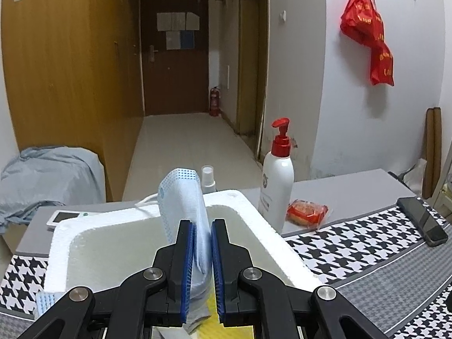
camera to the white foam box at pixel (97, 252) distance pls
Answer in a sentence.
The scene depth at the white foam box at pixel (97, 252) is 18.5 centimetres.
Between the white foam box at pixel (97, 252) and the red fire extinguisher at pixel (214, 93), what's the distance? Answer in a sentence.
The red fire extinguisher at pixel (214, 93) lies at a distance from the white foam box at pixel (97, 252) of about 368.7 centimetres.
